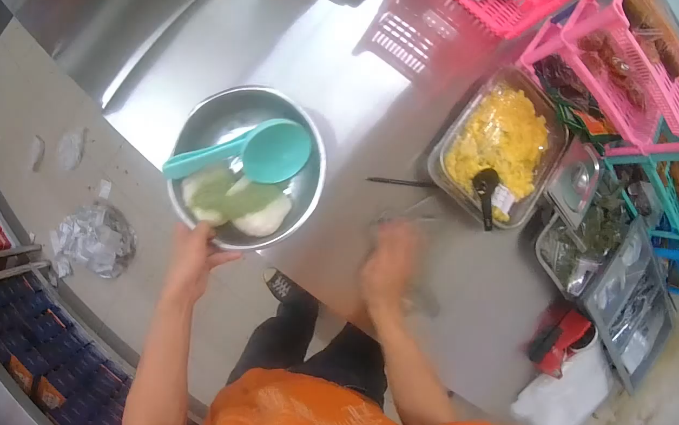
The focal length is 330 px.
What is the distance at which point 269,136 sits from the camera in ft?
1.336

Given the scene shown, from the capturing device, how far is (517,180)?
1.808ft

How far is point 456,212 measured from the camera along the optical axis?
0.606 metres

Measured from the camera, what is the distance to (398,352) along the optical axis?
45.3 cm

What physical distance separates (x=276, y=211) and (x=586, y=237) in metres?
0.649

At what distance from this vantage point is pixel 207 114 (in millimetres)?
423

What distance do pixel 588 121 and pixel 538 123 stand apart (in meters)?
0.113

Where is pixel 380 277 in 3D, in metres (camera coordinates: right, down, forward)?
(0.066, 0.105, 0.525)

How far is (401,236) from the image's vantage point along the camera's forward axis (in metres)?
0.538

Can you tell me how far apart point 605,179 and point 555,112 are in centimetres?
20.0

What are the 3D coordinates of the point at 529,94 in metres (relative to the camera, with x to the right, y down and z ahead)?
(0.375, -0.246, 0.555)

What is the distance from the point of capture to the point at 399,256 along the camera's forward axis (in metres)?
0.531

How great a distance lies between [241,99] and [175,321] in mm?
314

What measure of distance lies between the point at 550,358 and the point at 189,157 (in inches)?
31.41

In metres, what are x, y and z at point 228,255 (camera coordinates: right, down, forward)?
(-0.146, 0.055, 0.419)

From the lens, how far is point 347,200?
1.523 meters

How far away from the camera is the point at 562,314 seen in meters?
0.623
